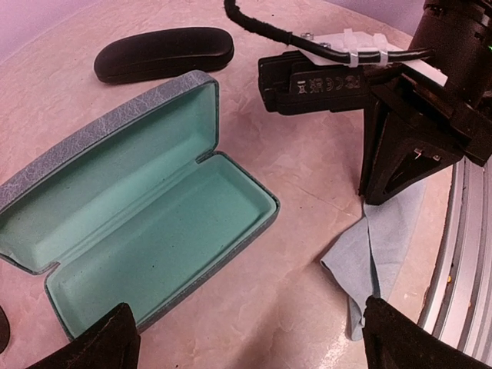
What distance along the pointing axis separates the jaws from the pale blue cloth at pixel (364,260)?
roughly 6.4 centimeters
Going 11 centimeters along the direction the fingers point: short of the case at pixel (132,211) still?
no
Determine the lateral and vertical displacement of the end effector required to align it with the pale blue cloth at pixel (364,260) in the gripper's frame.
7.8 centimeters right, 3.1 centimeters down
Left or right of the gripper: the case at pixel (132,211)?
left
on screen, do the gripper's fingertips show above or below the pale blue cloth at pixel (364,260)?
below
